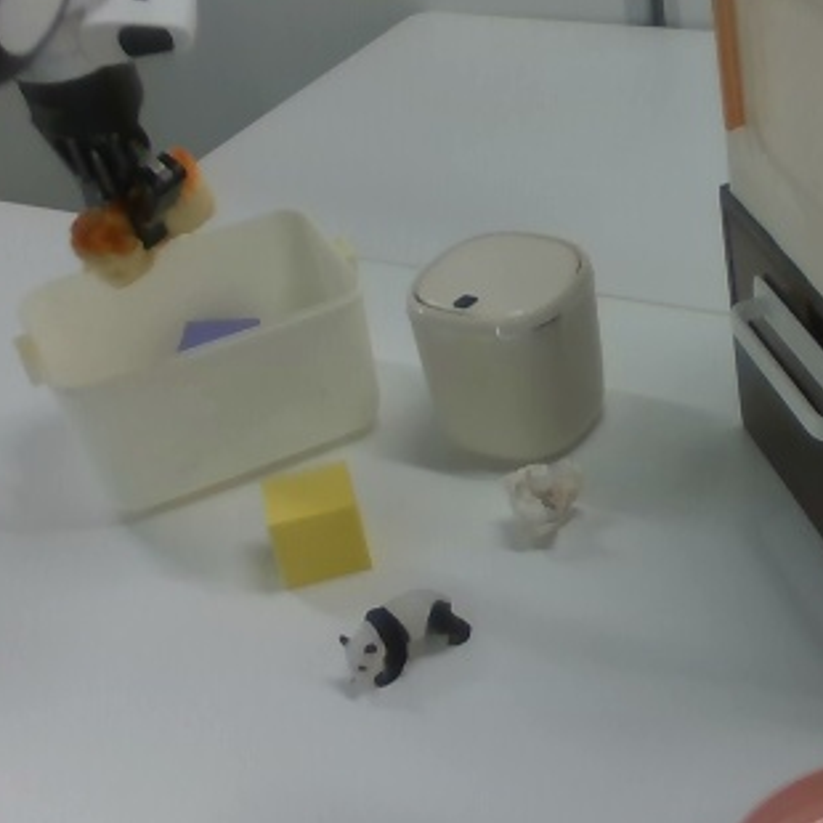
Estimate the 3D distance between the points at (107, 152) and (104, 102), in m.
0.06
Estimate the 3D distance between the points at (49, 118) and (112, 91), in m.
0.05
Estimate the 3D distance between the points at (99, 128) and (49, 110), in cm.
3.3
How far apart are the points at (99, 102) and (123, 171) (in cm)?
6.9
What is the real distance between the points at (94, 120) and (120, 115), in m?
0.02
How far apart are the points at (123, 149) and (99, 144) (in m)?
0.03
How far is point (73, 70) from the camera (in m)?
1.01
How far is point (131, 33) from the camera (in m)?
1.00
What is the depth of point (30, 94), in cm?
103.8
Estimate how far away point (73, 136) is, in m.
1.06
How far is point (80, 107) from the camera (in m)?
1.04
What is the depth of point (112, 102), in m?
1.05
